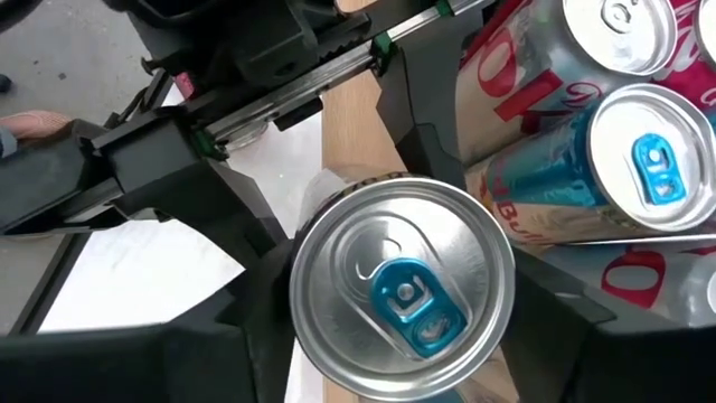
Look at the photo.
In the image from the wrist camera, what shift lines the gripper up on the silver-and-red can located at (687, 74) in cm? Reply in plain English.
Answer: The in-plane displacement between the gripper axis and the silver-and-red can located at (687, 74) amounts to 13.6cm right and 5.2cm up.
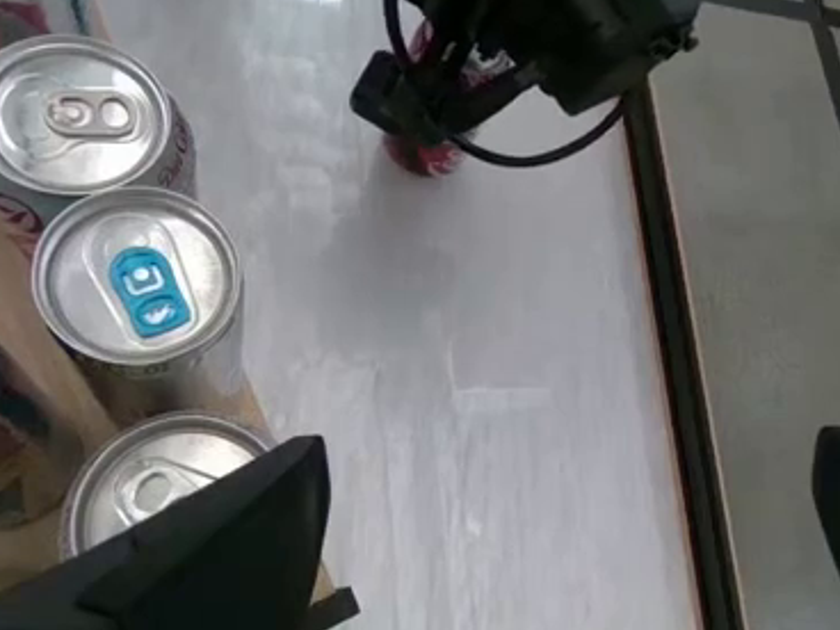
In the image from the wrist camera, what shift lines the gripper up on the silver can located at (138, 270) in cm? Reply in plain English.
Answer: The in-plane displacement between the gripper axis and the silver can located at (138, 270) amounts to 10.6cm left and 0.6cm up.
